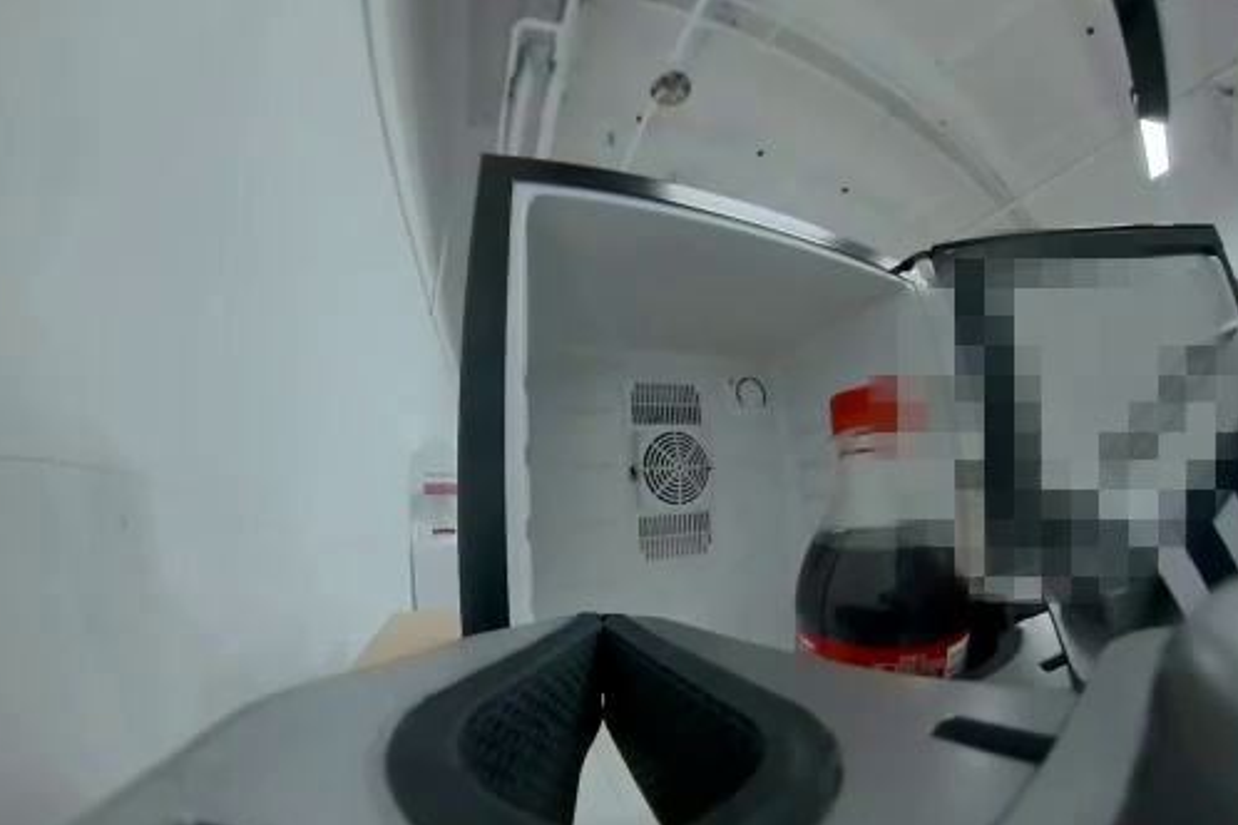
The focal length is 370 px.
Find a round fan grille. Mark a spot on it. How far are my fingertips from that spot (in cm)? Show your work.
Where the fingertips would meet: at (619, 607), depth ≈ 11.0 cm
Round fan grille: at (677, 468), depth ≈ 40.9 cm
Forward = object depth - fingertip depth = 40.9 - 11.0 = 29.9 cm
Right of the fingertips ≈ 8.4 cm
Down from the fingertips ≈ -1.7 cm
Total distance = sqrt(forward^2 + right^2 + down^2) = sqrt(29.9^2 + 8.4^2 + (-1.7)^2) = 31.1 cm
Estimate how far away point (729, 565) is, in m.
0.411
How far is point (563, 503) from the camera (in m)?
0.375
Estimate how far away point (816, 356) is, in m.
0.401
